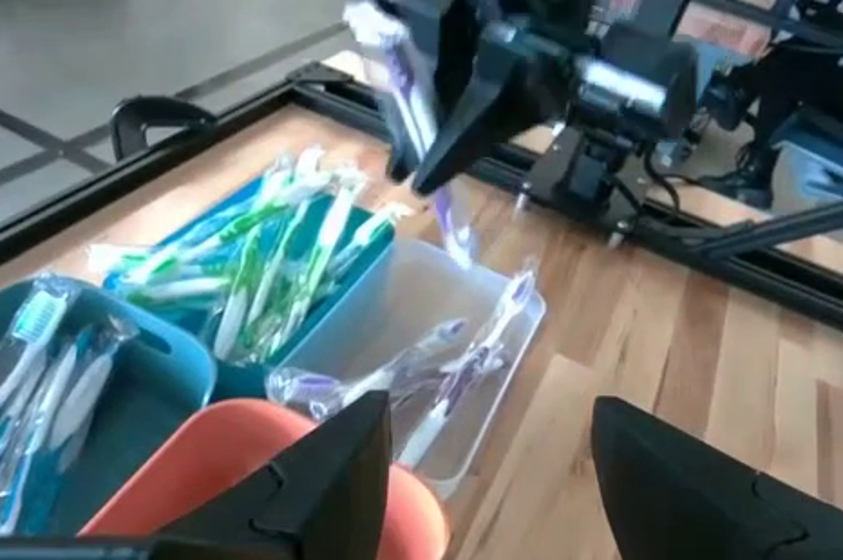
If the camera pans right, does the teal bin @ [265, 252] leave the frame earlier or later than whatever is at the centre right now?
earlier

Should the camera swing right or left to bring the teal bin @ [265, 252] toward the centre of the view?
left

